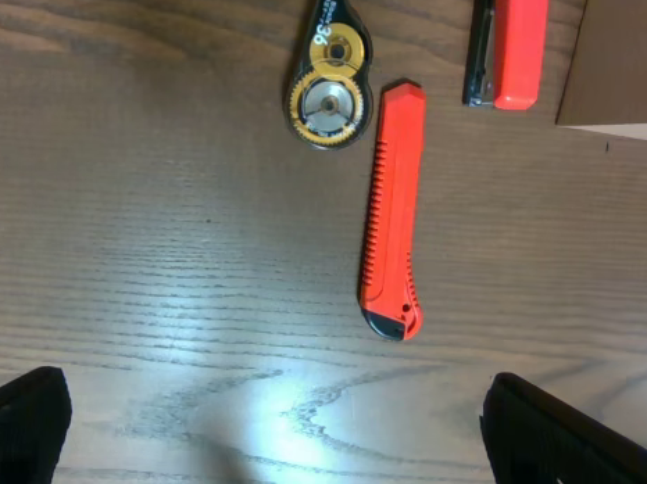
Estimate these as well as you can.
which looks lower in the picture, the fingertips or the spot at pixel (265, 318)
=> the fingertips
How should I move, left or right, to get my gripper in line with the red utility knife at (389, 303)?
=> right
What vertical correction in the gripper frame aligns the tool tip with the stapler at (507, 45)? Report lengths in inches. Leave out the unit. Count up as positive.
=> 2.4
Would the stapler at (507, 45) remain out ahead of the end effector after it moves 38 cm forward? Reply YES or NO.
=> NO
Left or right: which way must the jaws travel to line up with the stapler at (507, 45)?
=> right
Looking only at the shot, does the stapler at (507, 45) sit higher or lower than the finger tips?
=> higher
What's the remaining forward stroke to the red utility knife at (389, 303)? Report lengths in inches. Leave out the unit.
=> 5.9
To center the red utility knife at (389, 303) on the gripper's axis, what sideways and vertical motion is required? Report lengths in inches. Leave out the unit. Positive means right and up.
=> [2.7, -3.2]
